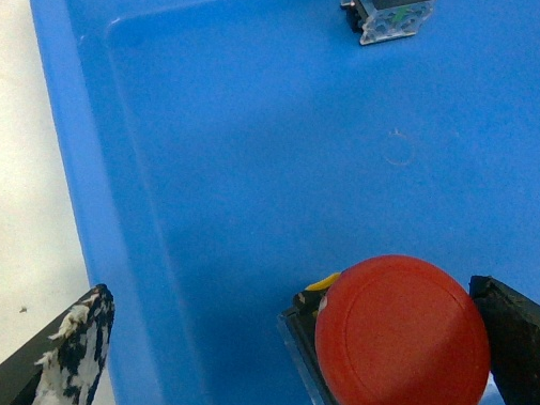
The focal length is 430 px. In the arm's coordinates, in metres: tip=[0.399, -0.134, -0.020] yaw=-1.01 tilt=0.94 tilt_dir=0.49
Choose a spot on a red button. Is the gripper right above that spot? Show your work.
Red button: pixel (403, 345)
Where the gripper would land: (270, 332)
Offset right in the image ~ 0.021 m
Offset up in the image ~ -0.012 m
Image right, in the arm's axes = (cos(yaw), sin(yaw)) = (cos(-1.01), sin(-1.01)) = (0.532, -0.847)
Image up, in the arm's axes = (-sin(yaw), cos(yaw)) = (0.847, 0.532)
Move = offset right * image right + offset up * image up = 0.021 * (0.532, -0.847) + (-0.012) * (0.847, 0.532) = (0.001, -0.024) m
Goal = tip + move = (0.399, -0.134) + (0.001, -0.024) = (0.400, -0.158) m
Length of the move = sqrt(0.001**2 + (-0.024)**2) = 0.024 m
Lined up (within 0.02 m)? 0.024 >= 0.02, so no
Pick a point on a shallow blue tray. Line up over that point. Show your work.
Shallow blue tray: pixel (227, 148)
Where the gripper would land: (270, 332)
Offset right in the image ~ -0.016 m
Offset up in the image ~ 0.076 m
Image right, in the arm's axes = (cos(yaw), sin(yaw)) = (cos(-1.01), sin(-1.01)) = (0.532, -0.847)
Image up, in the arm's axes = (-sin(yaw), cos(yaw)) = (0.847, 0.532)
Move = offset right * image right + offset up * image up = -0.016 * (0.532, -0.847) + 0.076 * (0.847, 0.532) = (0.056, 0.054) m
Goal = tip + move = (0.399, -0.134) + (0.056, 0.054) = (0.455, -0.080) m
Length of the move = sqrt(0.056**2 + 0.054**2) = 0.078 m
Lined up to begin with (within 0.02 m)? 0.078 >= 0.02, so no
